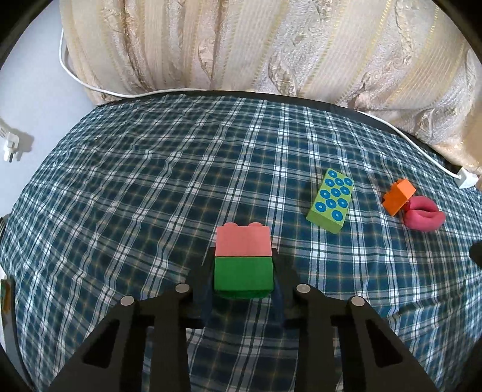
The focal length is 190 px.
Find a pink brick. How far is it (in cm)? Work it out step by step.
Position in the image: (251, 240)
Endpoints: (216, 239), (270, 239)
Size in pixels = 270 − 216 = 54 px
Physical size ≈ 3.1 cm
Depth = focal length × physical size ÷ size in pixels = 190 × 3.1 ÷ 54 = 10.9 cm
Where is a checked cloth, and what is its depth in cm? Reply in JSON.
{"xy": [123, 208], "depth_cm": 15.0}
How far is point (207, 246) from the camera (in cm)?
13.3
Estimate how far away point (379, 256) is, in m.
0.123
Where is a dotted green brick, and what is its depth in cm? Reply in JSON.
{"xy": [327, 213], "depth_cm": 13.5}
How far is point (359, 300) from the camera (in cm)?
6.2
